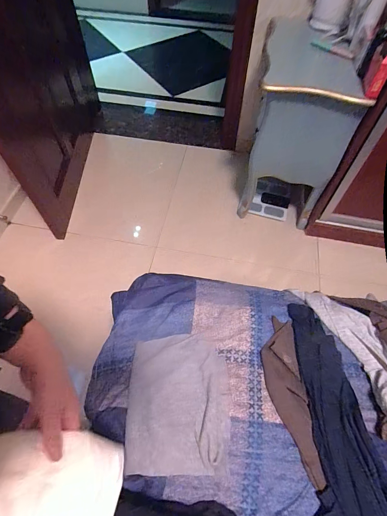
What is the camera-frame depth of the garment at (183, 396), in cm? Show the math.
Edges: (177, 335), (177, 476)
Real size parallel to the image plane: about 25.8 cm
Size in pixels = 476 - 335 = 141 px
Focal length: about 290 px
Depth = focal length * real size / size in pixels = 290 * 25.8 / 141 = 53.1 cm
